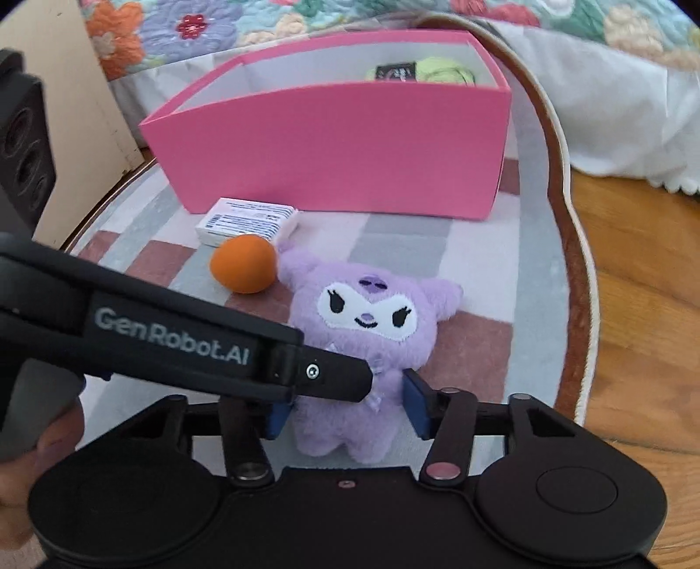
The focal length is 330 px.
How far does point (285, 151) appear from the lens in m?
0.197

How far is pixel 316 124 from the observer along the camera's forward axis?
0.178 m

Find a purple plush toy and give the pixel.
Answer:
[364, 342]

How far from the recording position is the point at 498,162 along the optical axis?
17.0 cm

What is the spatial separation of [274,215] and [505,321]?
166 mm

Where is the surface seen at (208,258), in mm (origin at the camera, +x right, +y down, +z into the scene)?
(-107, -31, 226)

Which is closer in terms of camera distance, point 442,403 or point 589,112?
point 442,403

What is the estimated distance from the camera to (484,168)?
0.175 m

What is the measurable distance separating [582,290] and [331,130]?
7.50 inches

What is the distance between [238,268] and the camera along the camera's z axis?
189 millimetres

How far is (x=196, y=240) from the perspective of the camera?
244mm

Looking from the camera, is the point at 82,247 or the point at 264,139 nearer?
the point at 264,139

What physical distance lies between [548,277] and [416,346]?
0.112m

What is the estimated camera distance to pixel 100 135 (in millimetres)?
320

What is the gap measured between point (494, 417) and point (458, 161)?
0.494ft

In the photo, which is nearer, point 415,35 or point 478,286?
point 478,286

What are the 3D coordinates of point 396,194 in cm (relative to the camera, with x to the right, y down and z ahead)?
(2.8, -6.9, 20.4)

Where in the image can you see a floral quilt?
(306,17)

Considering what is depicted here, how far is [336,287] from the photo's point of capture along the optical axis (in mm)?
125

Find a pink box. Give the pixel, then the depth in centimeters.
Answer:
[332,149], 19.1 centimeters

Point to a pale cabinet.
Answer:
(66, 88)
